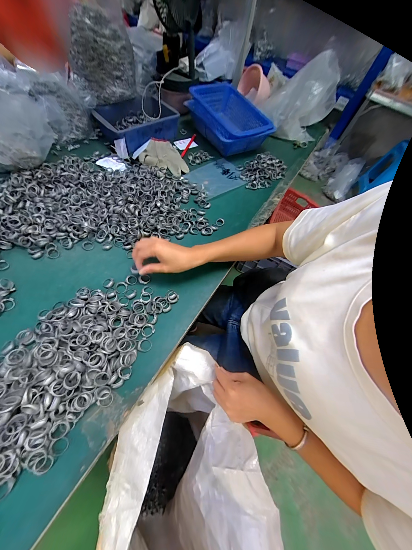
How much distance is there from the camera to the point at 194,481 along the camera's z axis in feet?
1.195

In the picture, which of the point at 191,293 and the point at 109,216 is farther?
the point at 109,216

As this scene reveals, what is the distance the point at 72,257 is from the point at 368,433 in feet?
1.790

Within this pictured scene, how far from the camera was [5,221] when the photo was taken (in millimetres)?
423

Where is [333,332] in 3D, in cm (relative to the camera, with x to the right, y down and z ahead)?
(15.1, 6.8, 22.3)

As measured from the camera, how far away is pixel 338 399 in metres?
0.200

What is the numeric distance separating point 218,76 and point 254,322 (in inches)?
42.08

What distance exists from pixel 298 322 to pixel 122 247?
1.297ft

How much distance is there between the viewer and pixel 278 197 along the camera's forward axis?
587mm

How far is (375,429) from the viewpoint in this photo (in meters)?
0.172

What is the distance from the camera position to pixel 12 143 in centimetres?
49.2

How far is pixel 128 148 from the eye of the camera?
2.070 ft

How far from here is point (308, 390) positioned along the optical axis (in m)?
0.228

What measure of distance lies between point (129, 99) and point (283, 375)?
3.074 ft

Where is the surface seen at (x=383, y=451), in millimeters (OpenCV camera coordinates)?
(157, 156, 168)

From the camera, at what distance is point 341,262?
0.232m

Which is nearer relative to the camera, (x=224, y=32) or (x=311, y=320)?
(x=311, y=320)

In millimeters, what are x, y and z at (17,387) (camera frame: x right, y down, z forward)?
(-269, 161, 269)

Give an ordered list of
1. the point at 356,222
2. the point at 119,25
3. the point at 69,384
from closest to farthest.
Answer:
the point at 356,222 → the point at 69,384 → the point at 119,25

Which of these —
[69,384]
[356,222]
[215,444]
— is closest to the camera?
[356,222]

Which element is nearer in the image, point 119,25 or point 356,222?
point 356,222

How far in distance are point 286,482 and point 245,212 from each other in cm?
115.5

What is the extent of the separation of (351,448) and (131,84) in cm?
105.1
